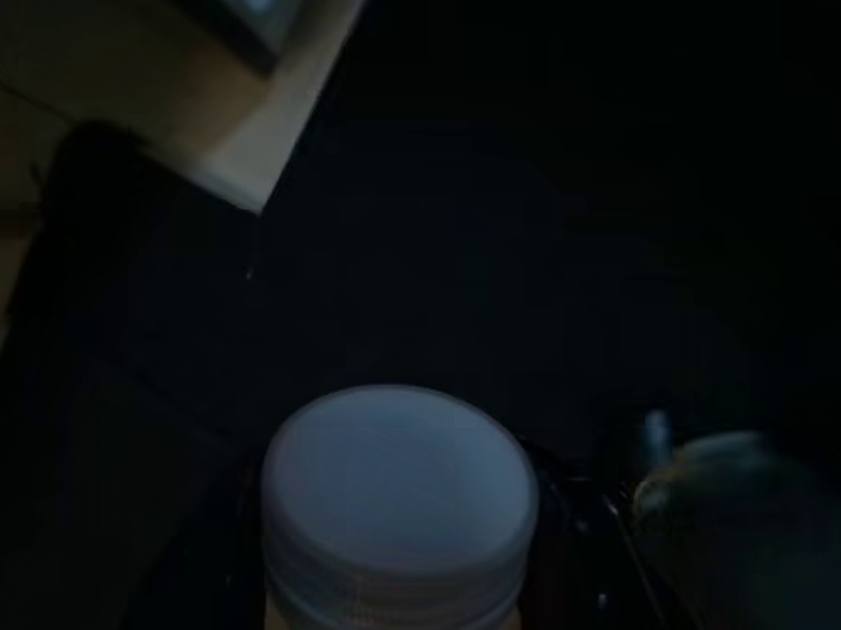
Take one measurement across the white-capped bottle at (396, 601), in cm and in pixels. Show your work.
Real size ≈ 2.9 cm
Edge pixels: (269, 593), (516, 610)
Size in the image = sqrt((516 - 269)^2 + (610 - 593)^2) = 248 px
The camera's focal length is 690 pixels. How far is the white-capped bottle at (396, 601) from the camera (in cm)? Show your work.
Distance from the camera = focal length * real size / size in the image = 690 * 2.9 / 248 = 8.1 cm
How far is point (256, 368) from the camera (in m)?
0.55
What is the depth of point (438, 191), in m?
0.51
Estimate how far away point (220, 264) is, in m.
0.55
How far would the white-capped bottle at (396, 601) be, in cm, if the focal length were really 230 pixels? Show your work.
Distance from the camera = focal length * real size / size in the image = 230 * 2.9 / 248 = 2.7 cm
